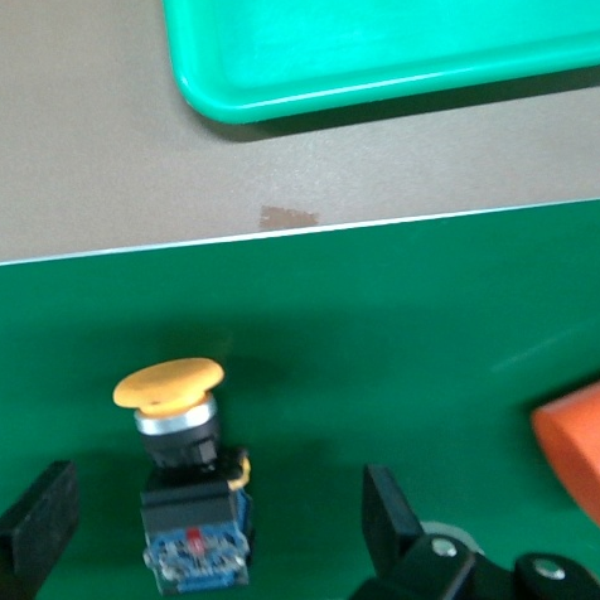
gap fingertips the yellow-capped button near (187, 493): 1.3 cm.
